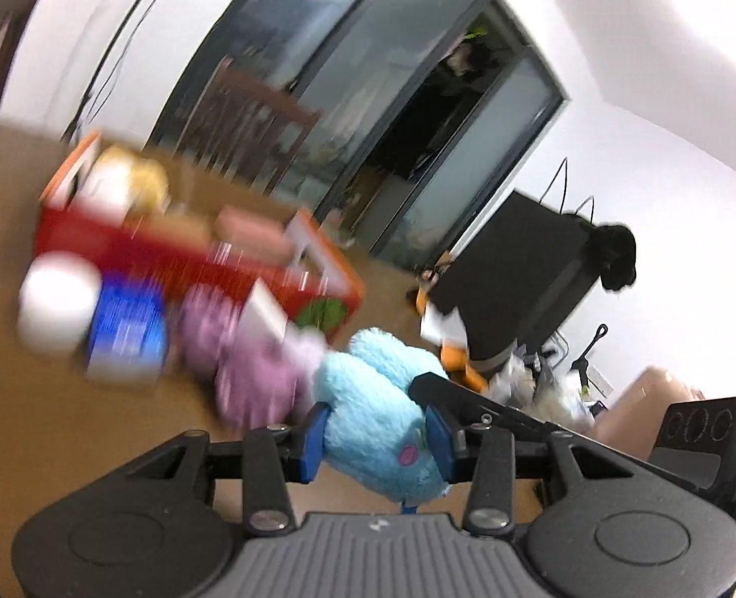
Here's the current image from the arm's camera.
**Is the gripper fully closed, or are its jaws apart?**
Jaws apart, partly open

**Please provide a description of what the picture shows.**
A black gripper holds a light blue plush object above a brown table, on which stand a red open box with various items inside, a blue item, a white round item and a purple plush-like object, with a chair and glass panels in the background.

**Find the depth of the light blue plush toy at x=377, y=410. Report lengths in centimeters. Answer in JSON.**
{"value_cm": 13.6}

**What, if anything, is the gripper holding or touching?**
The gripper is holding a light blue plush object between its jaws.

**Which of the spot at x=130, y=178 or pixel x=605, y=81 is the shorter distance from the camera? Answer in JSON.**
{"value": "spot at x=130, y=178"}

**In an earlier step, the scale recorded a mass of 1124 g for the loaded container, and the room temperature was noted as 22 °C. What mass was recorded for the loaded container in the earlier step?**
The recorded mass of the loaded container was 1124 g.

**Depth comparison between pixel x=395, y=418 and the red box at x=180, y=253: which is farther? Answer in JSON.**
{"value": "red box at x=180, y=253"}

